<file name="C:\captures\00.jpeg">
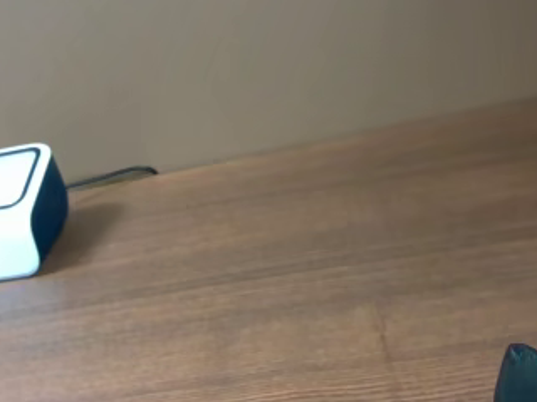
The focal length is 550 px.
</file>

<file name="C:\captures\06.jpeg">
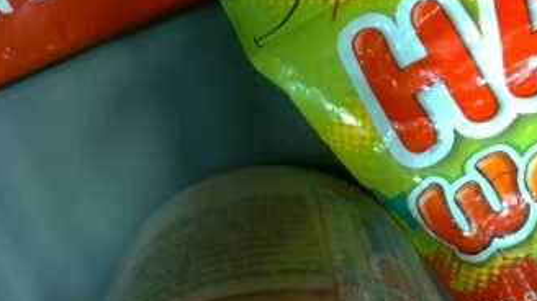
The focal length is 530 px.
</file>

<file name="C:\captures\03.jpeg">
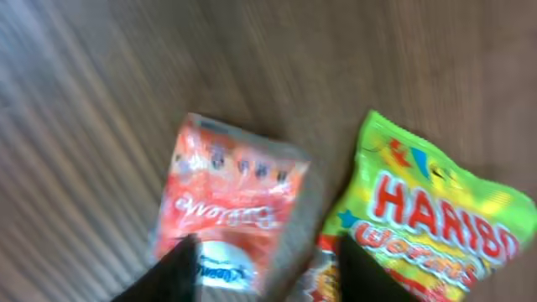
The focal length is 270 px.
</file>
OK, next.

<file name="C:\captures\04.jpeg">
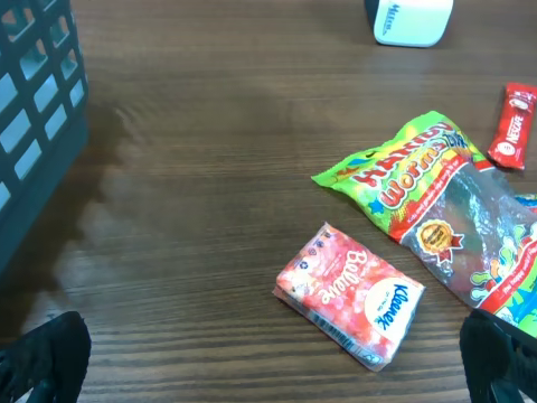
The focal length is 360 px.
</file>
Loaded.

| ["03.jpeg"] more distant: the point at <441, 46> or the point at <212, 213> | the point at <441, 46> |
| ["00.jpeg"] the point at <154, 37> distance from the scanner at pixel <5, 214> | 23.4 cm |
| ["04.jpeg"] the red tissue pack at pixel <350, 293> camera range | 20.2 cm |
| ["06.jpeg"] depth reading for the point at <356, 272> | 7.7 cm |
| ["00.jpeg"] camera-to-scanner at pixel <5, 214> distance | 47.6 cm |
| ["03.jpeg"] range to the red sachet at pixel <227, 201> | 11.6 cm |
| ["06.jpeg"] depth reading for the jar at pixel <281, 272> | 7.5 cm |
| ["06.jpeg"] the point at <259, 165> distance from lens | 10.8 cm |
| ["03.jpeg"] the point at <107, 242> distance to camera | 13.9 cm |
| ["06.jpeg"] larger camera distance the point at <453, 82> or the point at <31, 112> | the point at <31, 112> |
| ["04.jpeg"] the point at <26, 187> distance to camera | 22.3 cm |
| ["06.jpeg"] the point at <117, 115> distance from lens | 10.7 cm |
